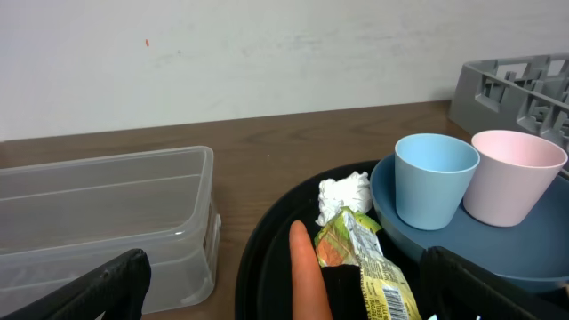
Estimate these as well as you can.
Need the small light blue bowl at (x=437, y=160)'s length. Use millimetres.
Probably 100 millimetres.
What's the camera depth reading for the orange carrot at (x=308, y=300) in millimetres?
Approximately 225 millimetres.
